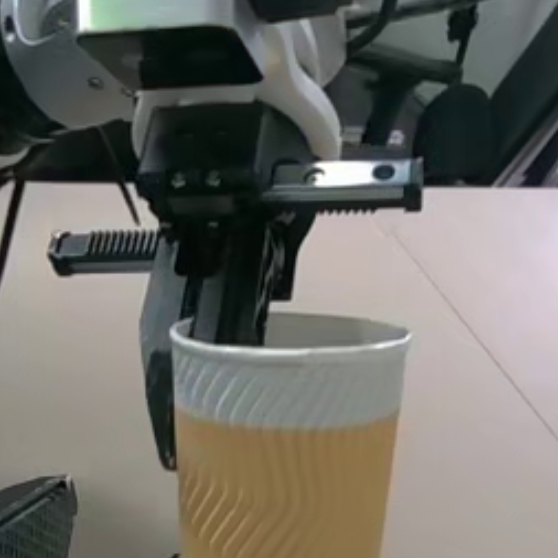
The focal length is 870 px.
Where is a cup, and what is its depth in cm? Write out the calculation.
Pixel: (287, 422)
Edge pixels: (179, 486), (389, 486)
Span in the image = 389 - 179 = 210 px
Physical span ≈ 5.3 cm
Distance = focal length × physical span / span in the image = 870 × 5.3 / 210 = 22.0 cm
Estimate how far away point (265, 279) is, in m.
0.269
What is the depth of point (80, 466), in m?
0.480
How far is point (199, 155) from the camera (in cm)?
24.8
